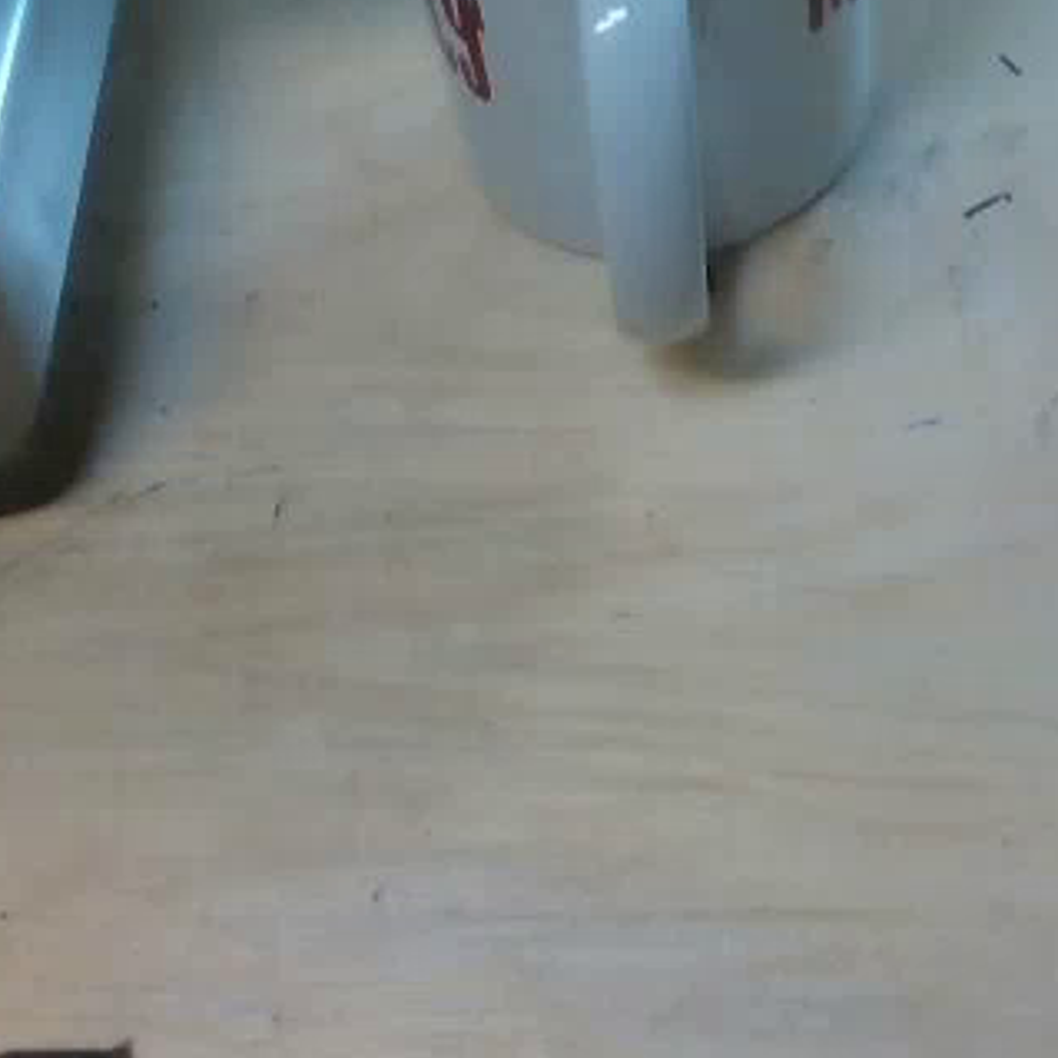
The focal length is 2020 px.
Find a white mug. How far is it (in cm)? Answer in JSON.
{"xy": [651, 31], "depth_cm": 30.2}
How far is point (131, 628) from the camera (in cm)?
35.3
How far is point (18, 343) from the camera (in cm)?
35.0
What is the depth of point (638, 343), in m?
0.370
